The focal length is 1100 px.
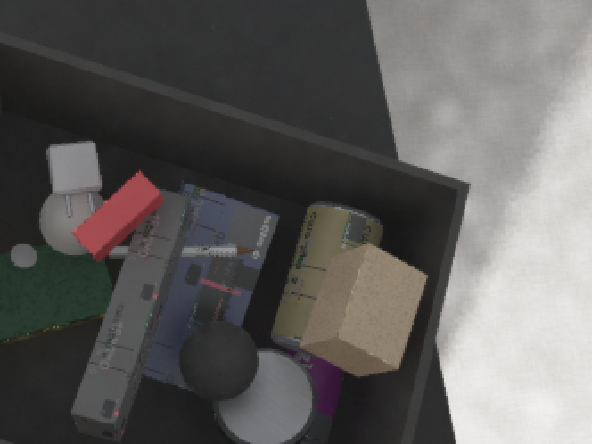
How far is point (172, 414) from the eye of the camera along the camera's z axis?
959 millimetres

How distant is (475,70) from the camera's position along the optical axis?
214.0cm

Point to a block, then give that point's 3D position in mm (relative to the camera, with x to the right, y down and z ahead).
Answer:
(118,216), at (-136, -4, 835)

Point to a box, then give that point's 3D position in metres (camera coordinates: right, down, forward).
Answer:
(364, 311), at (0.051, 0.067, 0.826)

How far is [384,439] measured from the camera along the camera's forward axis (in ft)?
2.86

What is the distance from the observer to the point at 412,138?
6.822 feet

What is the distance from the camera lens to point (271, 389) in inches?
35.23

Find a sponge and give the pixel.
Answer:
(40,293)

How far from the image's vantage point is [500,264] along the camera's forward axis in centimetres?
205.9

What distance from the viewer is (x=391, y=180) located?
0.90 metres

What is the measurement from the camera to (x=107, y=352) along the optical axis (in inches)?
31.73
